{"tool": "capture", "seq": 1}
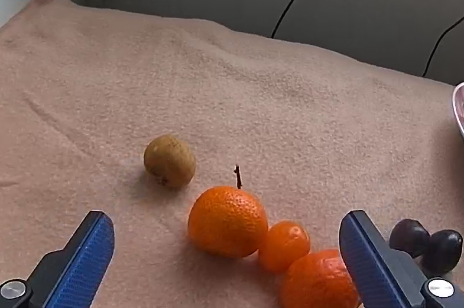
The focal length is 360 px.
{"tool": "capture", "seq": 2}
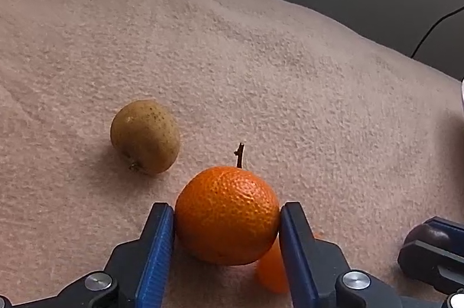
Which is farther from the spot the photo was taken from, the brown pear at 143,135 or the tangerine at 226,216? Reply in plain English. The brown pear, by depth.
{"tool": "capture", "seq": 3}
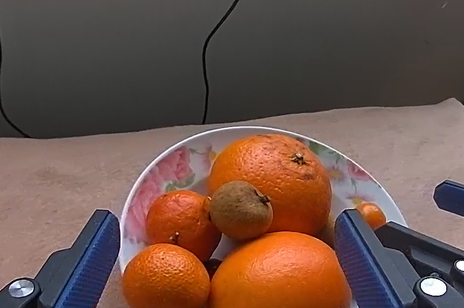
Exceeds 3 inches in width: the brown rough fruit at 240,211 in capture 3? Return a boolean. false
